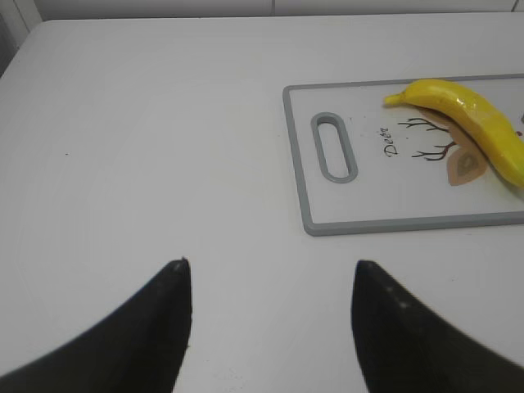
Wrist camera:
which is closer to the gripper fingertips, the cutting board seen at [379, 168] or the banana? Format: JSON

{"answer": "cutting board"}

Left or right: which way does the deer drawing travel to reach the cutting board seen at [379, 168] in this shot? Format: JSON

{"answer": "left"}

